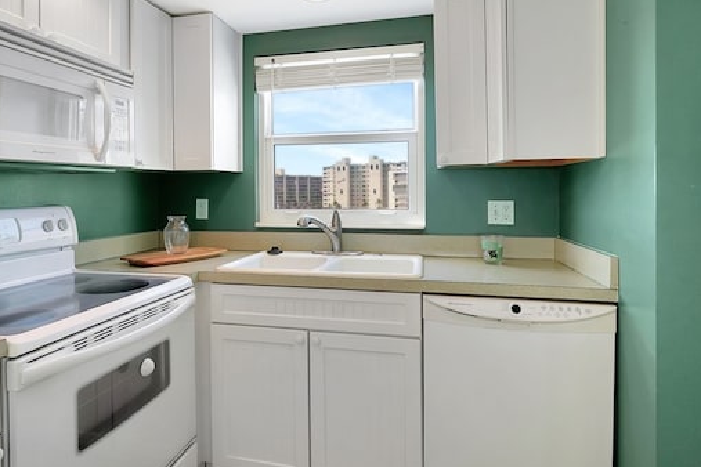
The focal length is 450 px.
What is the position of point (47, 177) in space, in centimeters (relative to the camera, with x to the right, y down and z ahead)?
(-125, -23, 176)

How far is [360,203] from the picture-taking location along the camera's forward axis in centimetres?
242

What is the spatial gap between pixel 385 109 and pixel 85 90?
1.43 meters

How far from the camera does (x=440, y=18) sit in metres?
1.88

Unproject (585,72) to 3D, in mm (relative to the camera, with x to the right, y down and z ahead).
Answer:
(822, -569, 1617)

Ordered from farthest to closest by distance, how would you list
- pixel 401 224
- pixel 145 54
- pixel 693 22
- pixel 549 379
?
pixel 401 224 → pixel 145 54 → pixel 549 379 → pixel 693 22

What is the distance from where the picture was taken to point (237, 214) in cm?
247

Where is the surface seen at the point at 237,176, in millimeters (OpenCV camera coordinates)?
(-639, -323, 2465)

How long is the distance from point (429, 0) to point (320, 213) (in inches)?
45.7

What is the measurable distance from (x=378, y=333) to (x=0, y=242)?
135 centimetres

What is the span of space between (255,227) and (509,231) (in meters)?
1.31

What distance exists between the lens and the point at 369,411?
1710 millimetres

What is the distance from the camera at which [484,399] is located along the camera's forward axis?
161 centimetres

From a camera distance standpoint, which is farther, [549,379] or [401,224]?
[401,224]

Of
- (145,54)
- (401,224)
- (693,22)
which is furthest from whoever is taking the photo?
(401,224)

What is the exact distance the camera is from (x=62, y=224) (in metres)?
1.71

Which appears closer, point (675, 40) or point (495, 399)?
point (675, 40)

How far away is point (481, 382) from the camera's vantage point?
1.60 m

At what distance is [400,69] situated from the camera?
2.25m

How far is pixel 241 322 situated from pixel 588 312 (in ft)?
4.04

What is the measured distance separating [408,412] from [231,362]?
71 centimetres

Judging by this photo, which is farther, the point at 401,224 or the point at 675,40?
the point at 401,224

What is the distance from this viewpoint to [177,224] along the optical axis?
2.17 meters
